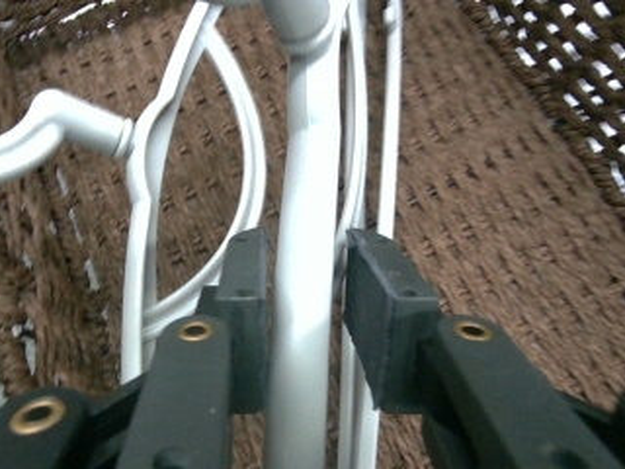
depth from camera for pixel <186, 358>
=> 65 mm
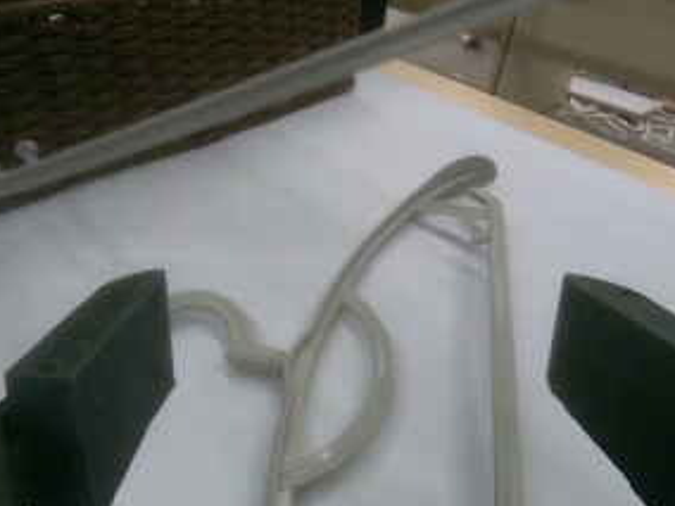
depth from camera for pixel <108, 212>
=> 342 mm
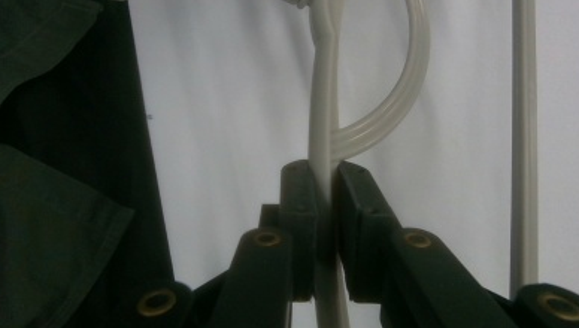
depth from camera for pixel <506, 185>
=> 218 mm
